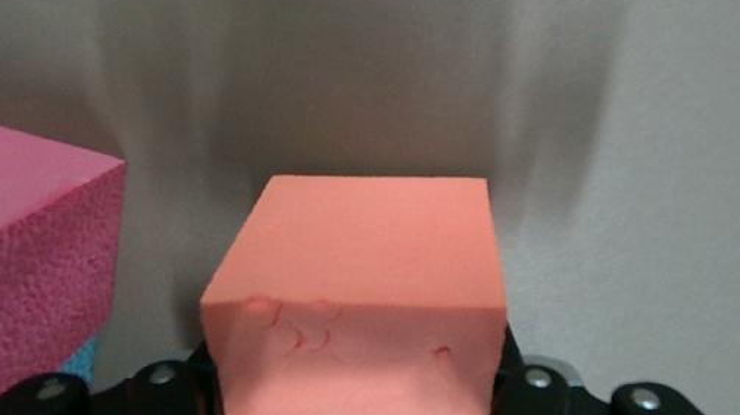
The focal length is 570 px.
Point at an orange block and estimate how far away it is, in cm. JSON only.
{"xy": [352, 303], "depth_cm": 10.7}
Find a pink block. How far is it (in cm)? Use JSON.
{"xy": [25, 208], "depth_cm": 14.2}
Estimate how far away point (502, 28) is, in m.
0.156
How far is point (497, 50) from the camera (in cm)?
15.8
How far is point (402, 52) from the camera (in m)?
0.160
